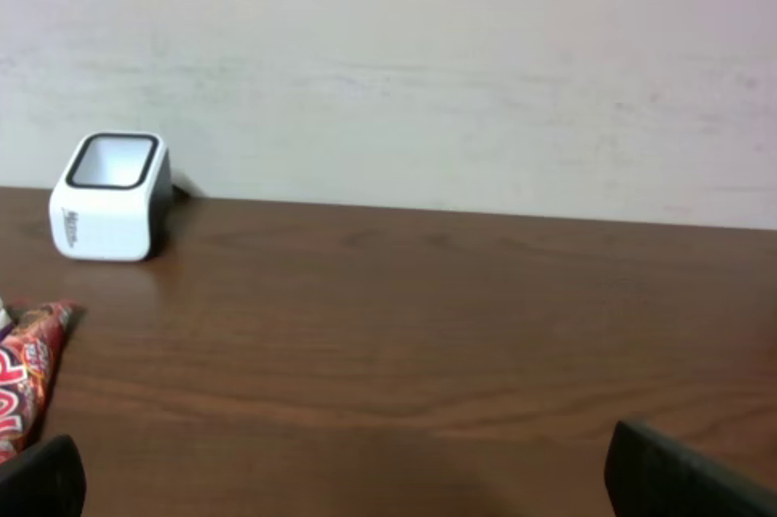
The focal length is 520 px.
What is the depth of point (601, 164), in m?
0.58
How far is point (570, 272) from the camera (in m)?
0.50
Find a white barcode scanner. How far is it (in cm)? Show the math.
Location: (105, 219)
Opposite edges: (52, 193), (161, 198)
Size in pixels = √((161 - 52)² + (198 - 193)²) = 109 px
True size ≈ 9.1 cm
Depth = focal length × true size / size in pixels = 520 × 9.1 / 109 = 43.4 cm
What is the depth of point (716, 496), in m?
0.07
